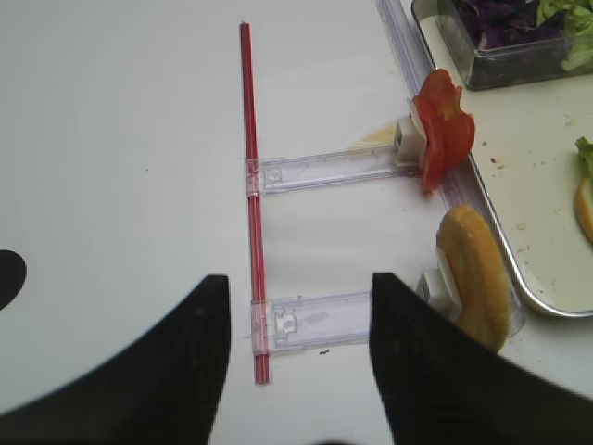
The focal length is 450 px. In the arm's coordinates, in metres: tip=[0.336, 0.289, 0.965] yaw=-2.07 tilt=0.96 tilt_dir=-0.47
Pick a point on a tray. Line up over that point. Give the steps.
Tray: pixel (528, 199)
Going straight down, the gripper lands at: (313, 423)
Offset right in the image ≈ 0.178 m
Offset up in the image ≈ 0.160 m
Image right, in the arm's axes = (cos(yaw), sin(yaw)) = (cos(-2.07), sin(-2.07)) = (-0.479, -0.878)
Image up, in the arm's axes = (-sin(yaw), cos(yaw)) = (0.878, -0.479)
Move = offset right × image right + offset up × image up = 0.178 × (-0.479, -0.878) + 0.160 × (0.878, -0.479) = (0.055, -0.233) m
New position = tip + move = (0.336, 0.289) + (0.055, -0.233) = (0.391, 0.056) m
Length of the move = √(0.055² + (-0.233)²) = 0.239 m
Lined up already (within 0.02 m)? 0.239 ≥ 0.02, so no
